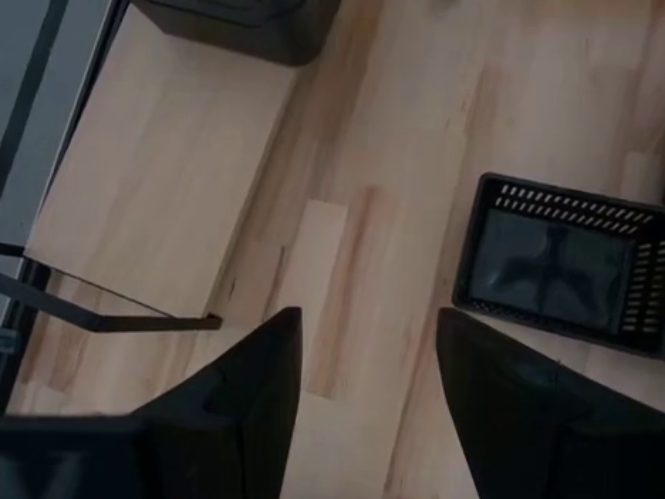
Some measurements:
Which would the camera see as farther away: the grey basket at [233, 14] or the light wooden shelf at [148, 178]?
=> light wooden shelf
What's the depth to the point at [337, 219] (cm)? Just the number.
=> 44.2
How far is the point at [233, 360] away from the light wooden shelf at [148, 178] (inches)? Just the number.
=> 15.6
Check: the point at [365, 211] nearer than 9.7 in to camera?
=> Nope
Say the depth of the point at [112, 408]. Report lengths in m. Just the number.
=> 0.445
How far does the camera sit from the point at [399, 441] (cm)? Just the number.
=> 40.0
